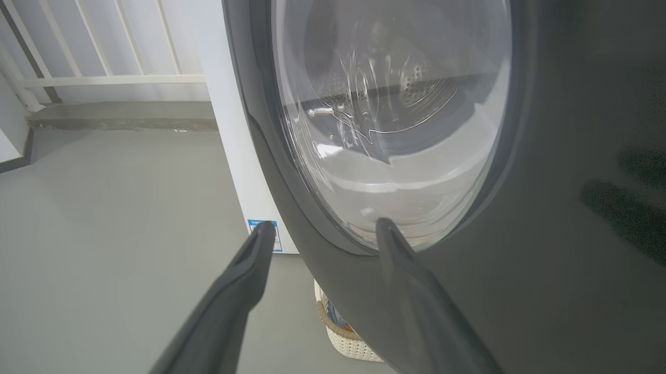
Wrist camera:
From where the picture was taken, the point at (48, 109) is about 126.4 cm away.
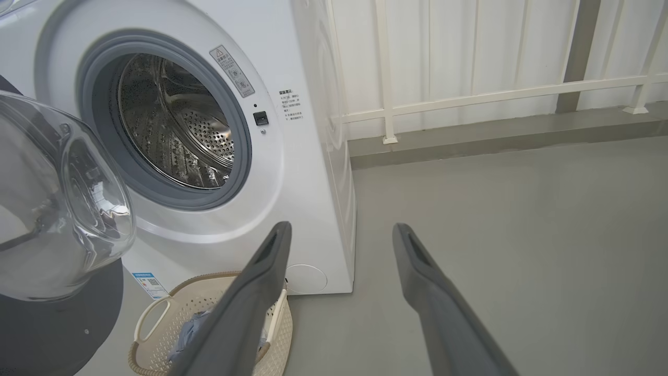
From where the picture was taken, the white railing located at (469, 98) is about 111.9 cm away.
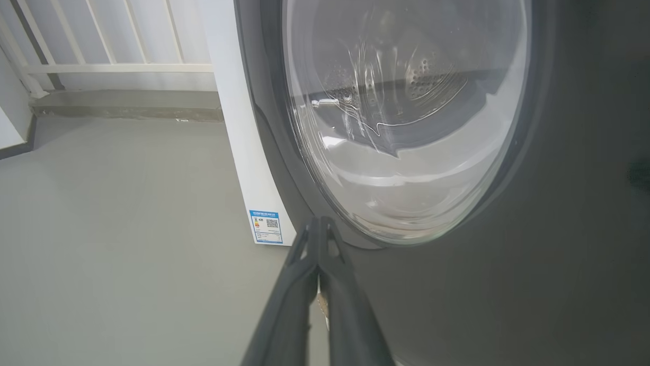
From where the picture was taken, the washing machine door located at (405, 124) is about 46.1 cm away.
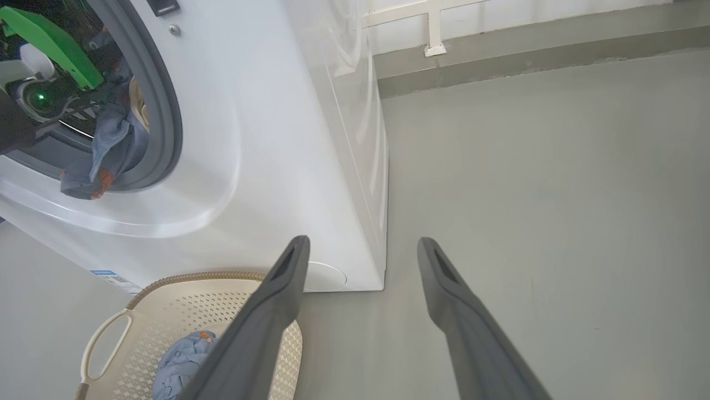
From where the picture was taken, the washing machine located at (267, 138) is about 24.4 cm away.
